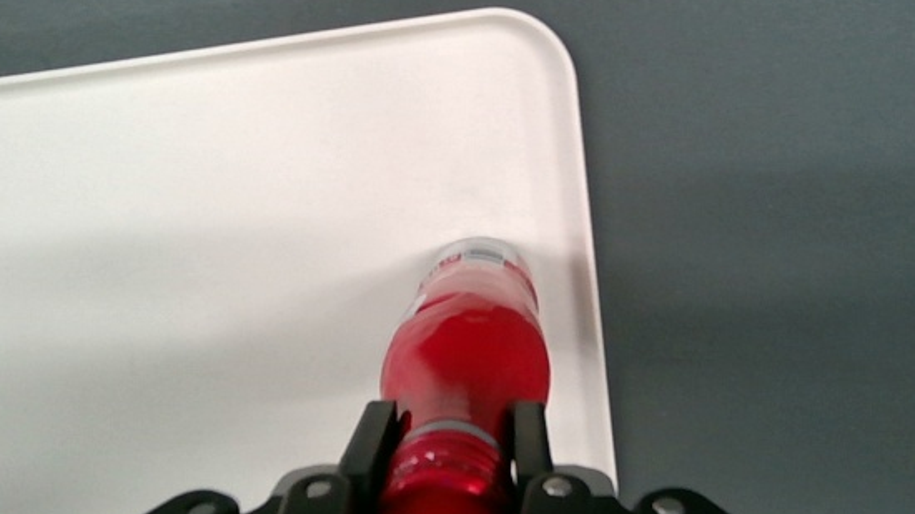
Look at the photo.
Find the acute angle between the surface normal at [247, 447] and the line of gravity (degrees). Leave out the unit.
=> 1
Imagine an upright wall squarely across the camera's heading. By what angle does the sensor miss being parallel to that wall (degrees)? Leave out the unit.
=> 73
